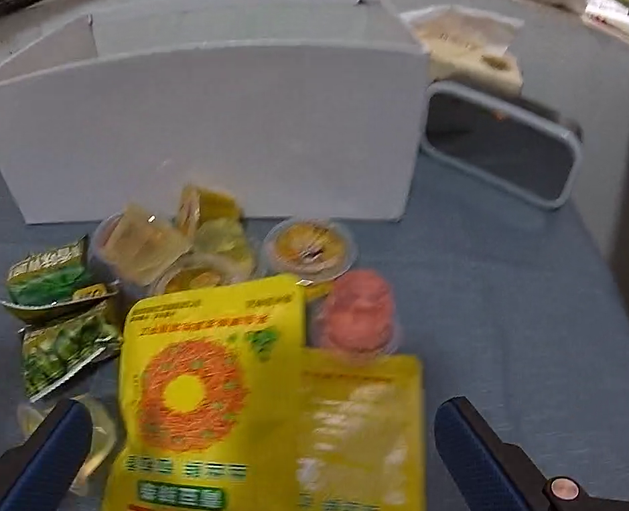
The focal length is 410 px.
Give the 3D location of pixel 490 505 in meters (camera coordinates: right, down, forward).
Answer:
(0.041, 0.054, 0.073)

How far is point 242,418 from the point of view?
0.139 metres

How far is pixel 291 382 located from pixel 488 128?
0.254 m

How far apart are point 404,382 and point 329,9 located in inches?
13.29

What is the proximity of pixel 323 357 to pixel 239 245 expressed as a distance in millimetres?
74

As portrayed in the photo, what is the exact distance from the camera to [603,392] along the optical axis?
7.43 inches

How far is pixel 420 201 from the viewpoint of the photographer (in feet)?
0.965

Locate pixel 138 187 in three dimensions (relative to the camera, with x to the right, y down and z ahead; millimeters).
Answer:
(-114, -46, 249)

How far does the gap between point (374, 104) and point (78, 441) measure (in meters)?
0.206

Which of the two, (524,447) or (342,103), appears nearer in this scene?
(524,447)

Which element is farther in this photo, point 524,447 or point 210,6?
point 210,6

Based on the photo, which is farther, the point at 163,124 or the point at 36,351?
the point at 163,124

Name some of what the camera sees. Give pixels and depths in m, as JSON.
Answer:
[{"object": "open white box", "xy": [214, 136], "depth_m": 0.226}, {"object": "blue table", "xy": [502, 290], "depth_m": 0.238}, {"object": "grey-framed stool", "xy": [502, 155], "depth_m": 0.299}]

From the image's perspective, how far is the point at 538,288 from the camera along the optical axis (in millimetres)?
241

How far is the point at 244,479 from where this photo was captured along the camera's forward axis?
126mm

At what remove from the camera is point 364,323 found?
0.641 ft

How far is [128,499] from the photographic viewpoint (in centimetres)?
12.8

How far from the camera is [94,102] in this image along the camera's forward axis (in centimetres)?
20.1
